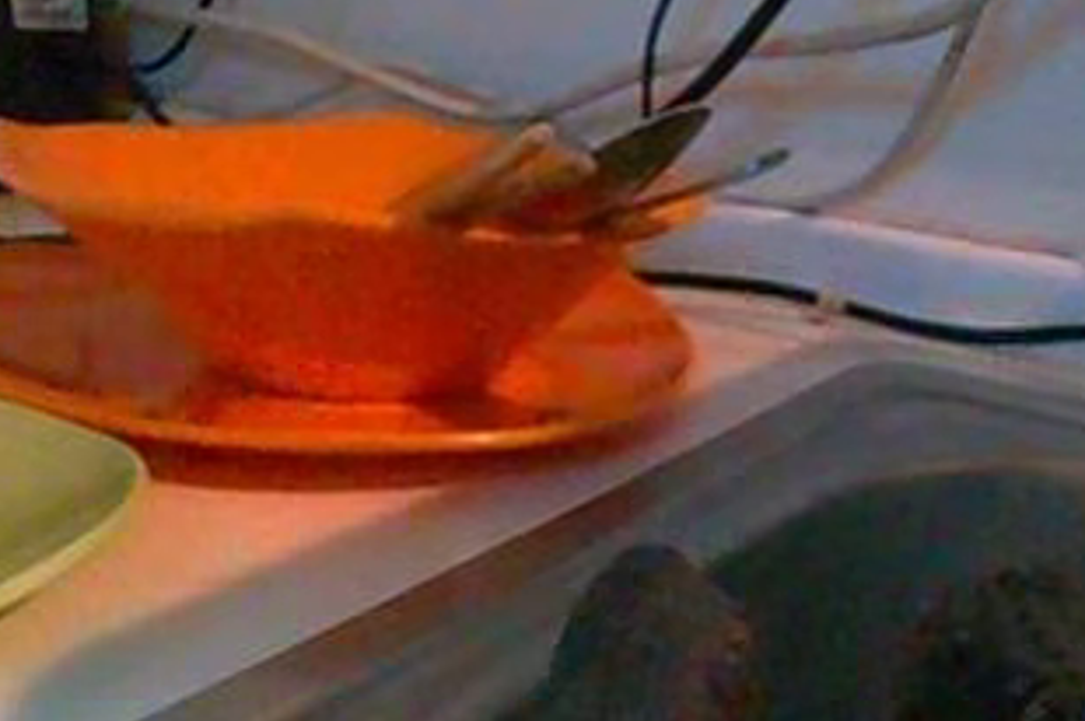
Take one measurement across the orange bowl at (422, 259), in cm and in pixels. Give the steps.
Real size ≈ 12.8 cm
Edges: (99, 259), (621, 259)
Apparent size = 621 - 99 = 522 px
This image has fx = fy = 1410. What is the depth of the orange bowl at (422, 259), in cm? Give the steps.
Depth = focal length × real size / apparent size = 1410 × 12.8 / 522 = 34.6 cm
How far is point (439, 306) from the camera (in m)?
0.355
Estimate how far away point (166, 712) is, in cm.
23.1
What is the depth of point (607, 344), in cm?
44.0
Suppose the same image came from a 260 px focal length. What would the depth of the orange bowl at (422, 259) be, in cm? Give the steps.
Depth = focal length × real size / apparent size = 260 × 12.8 / 522 = 6.4 cm
